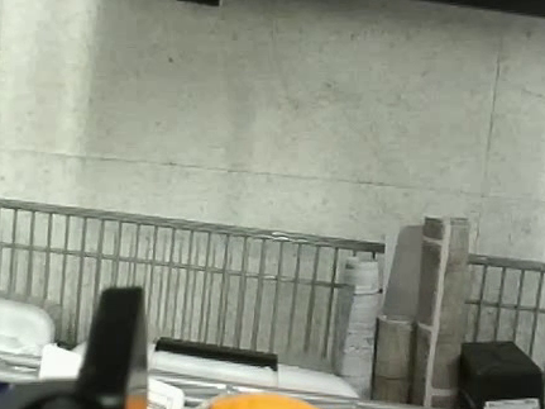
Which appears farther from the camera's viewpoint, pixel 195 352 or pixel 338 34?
pixel 338 34

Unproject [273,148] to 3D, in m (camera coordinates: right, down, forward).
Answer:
(0.000, -0.069, 1.148)

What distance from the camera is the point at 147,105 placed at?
1.156 metres

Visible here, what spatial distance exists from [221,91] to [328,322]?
311 millimetres

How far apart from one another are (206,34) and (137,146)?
6.42 inches

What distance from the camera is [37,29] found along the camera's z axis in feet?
3.796

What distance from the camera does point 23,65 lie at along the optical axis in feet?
3.816

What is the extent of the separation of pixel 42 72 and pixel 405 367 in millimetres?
580

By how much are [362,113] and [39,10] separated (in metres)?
0.421

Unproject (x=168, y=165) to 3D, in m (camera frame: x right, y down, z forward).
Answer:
(-0.131, -0.049, 1.159)

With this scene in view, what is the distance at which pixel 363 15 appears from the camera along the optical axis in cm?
111.8

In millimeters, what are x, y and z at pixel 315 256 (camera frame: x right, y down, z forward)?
(49, 61, 1084)

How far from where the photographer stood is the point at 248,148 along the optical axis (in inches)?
45.27

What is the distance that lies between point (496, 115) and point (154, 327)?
0.482 m

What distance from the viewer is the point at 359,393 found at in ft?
3.103

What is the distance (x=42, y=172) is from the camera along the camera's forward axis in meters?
1.170

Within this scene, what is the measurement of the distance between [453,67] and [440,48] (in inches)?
1.07

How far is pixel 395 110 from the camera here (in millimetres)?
1130

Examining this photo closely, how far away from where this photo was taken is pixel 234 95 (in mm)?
1146
